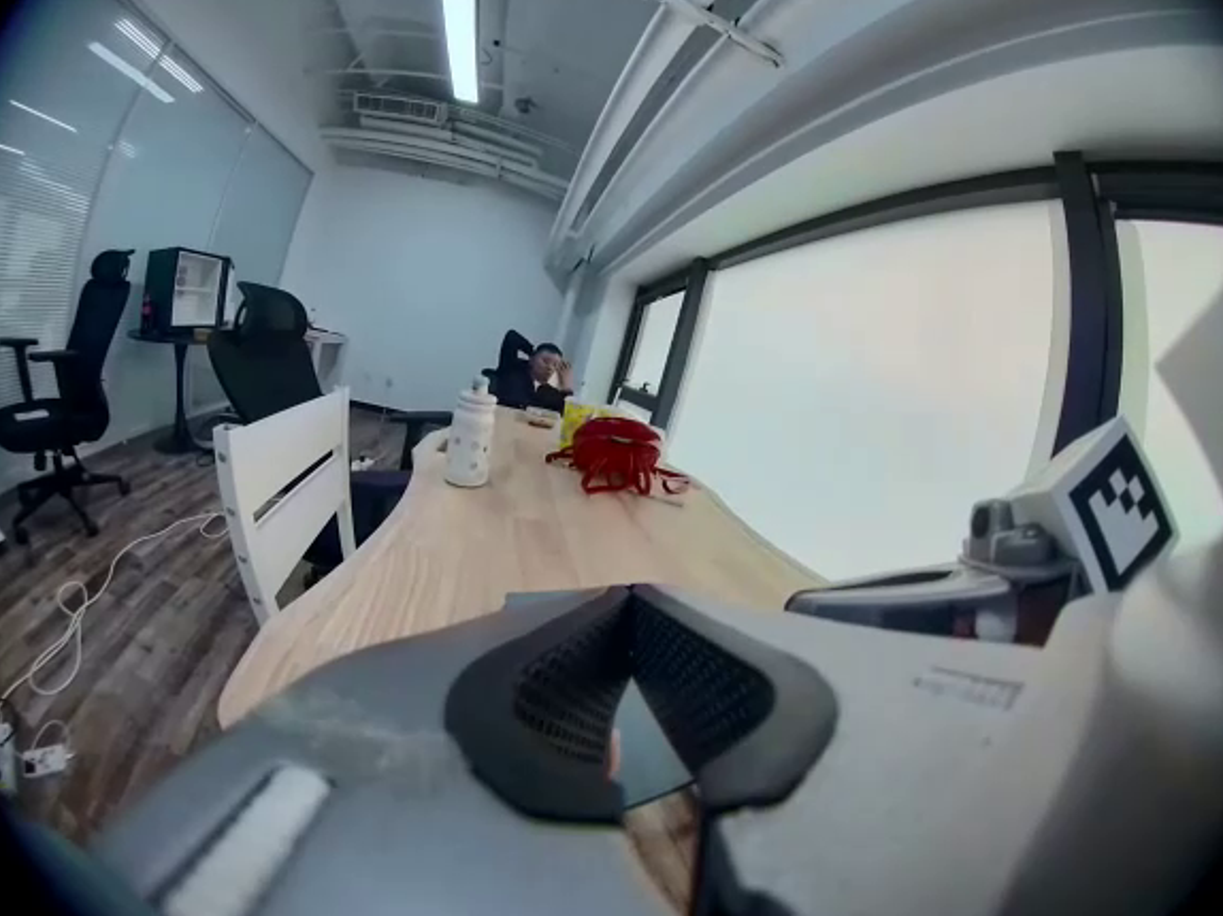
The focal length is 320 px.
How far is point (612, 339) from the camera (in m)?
2.572
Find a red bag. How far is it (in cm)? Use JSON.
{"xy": [614, 456], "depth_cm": 68.3}
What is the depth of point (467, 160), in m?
2.478
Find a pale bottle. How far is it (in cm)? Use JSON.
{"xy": [471, 437], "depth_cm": 51.5}
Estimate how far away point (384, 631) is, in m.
0.209
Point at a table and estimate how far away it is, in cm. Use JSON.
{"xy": [463, 552], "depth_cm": 35.7}
